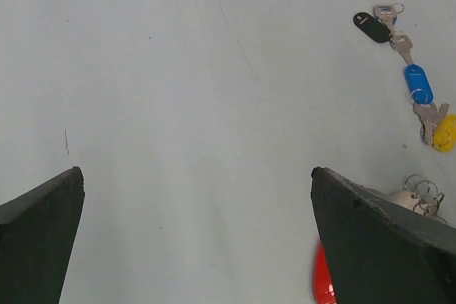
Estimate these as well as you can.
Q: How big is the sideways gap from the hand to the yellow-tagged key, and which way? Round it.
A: The side-to-side move that centers the gripper on the yellow-tagged key is 26 cm right.
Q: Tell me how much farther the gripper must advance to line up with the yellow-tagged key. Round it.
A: The approach-axis offset between the TCP and the yellow-tagged key is 17 cm.
